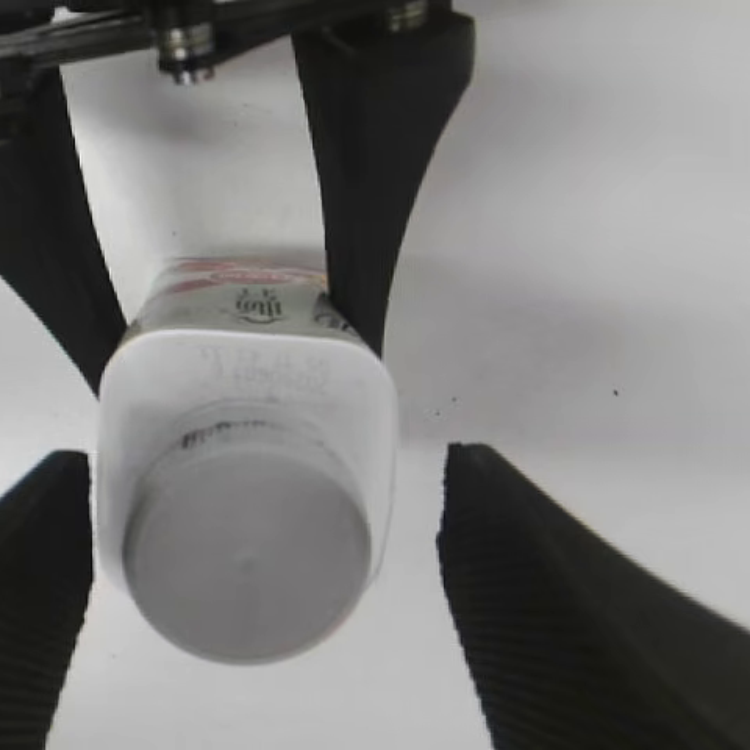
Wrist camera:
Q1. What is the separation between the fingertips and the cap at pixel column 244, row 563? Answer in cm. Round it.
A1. 1 centimeter.

